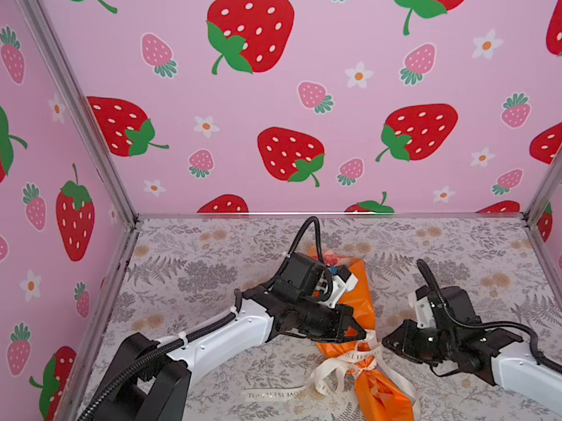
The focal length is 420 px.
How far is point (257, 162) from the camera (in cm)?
113.5
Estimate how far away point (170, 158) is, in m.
1.12
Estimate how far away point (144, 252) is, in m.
1.16
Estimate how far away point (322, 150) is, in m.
1.12
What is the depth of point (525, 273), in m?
1.11
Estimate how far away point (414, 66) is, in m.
0.94
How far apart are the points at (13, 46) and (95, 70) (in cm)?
16.7
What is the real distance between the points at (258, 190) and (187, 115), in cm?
27.8
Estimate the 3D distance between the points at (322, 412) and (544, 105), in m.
0.89
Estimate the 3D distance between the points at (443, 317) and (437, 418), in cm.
28.4
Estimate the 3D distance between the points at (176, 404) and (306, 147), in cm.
79.0
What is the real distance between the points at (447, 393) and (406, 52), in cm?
74.4
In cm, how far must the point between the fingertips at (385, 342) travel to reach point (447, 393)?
18.3
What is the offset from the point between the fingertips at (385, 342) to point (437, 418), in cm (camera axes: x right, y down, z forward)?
10.7, 15.6, -0.9
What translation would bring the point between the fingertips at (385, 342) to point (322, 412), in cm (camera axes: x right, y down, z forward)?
-13.0, 14.6, -0.2
